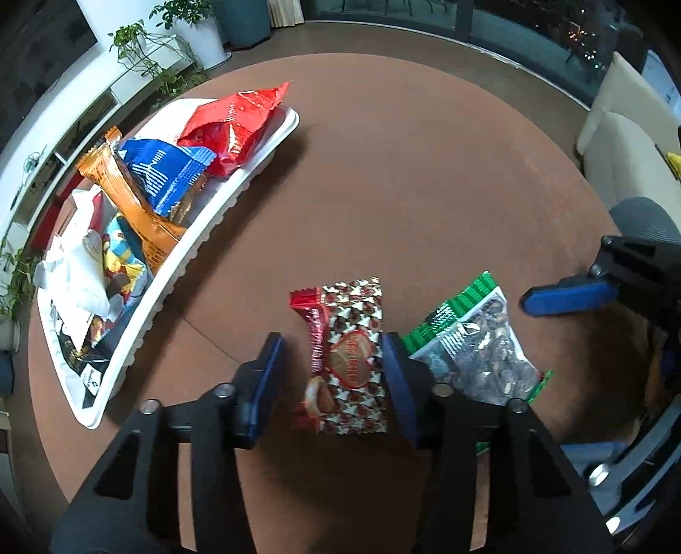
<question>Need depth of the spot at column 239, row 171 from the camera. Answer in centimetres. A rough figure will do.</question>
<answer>About 14 cm.</answer>
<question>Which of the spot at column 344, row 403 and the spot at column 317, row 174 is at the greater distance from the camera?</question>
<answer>The spot at column 317, row 174.</answer>
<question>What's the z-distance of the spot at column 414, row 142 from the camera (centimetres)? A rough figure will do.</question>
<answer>About 16 cm.</answer>
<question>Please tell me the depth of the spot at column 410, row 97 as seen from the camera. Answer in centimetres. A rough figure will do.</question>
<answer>About 19 cm.</answer>
